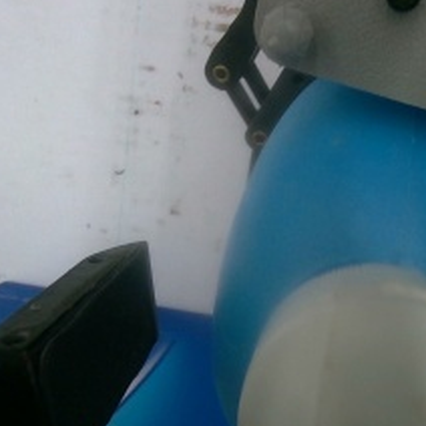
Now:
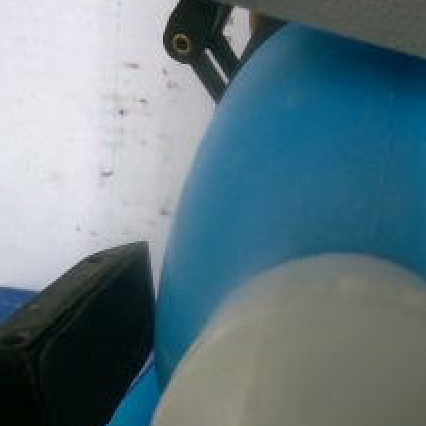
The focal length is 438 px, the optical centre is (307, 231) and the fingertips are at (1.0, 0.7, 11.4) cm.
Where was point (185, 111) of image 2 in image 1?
[200, 114]
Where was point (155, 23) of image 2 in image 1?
[173, 28]
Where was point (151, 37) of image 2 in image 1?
[169, 40]
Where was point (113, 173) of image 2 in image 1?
[125, 172]
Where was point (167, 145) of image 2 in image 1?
[180, 146]
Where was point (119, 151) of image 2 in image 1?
[132, 151]
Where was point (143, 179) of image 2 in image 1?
[155, 179]
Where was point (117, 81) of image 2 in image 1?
[134, 82]
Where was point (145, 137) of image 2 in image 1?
[159, 138]
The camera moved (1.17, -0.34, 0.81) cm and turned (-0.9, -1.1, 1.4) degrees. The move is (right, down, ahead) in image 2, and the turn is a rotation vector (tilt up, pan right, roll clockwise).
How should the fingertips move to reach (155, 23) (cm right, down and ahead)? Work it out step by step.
Match in image 1: (173, 28)
Lens distortion: small
With the camera's turn undone = (173, 28) rotated by (0.9, 1.1, -1.4) degrees = (176, 24)
Shift in x = 176 - 155 = 21 px
Pixels from centre = 176 - 307 = -131 px
Depth = (focal length * move right - pixels from centre * move ahead) / shift = (438 * 1.17 - (-131) * 0.81) / 21 = (512.46 - (-106.11)) / 21 = 618.57 / 21 = 29.5 cm
Right of the camera ~ -10.3 cm
Down from the camera ~ -14.1 cm
From the fingertips = (right, down, depth) - fingertips = (-10.3, -14.1, 29.5) - (1.0, 0.7, 11.4) = (-11.3, -14.8, 18.1) cm
Between the fingers? no
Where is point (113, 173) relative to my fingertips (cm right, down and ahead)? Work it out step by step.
Match in image 1: (125, 172)
Lens distortion: small
With the camera's turn undone = (125, 172) rotated by (0.9, 1.1, -1.4) degrees = (133, 170)
Shift in x = 133 - 113 = 20 px
Pixels from centre = 133 - 307 = -174 px
Depth = (focal length * move right - pixels from centre * move ahead) / shift = (438 * 1.17 - (-174) * 0.81) / 20 = (512.46 - (-140.94)) / 20 = 653.4 / 20 = 32.7 cm
Right of the camera ~ -14.6 cm
Down from the camera ~ -4.3 cm
From the fingertips = (right, down, depth) - fingertips = (-14.6, -4.3, 32.7) - (1.0, 0.7, 11.4) = (-15.6, -5.0, 21.3) cm
Between the fingers? no
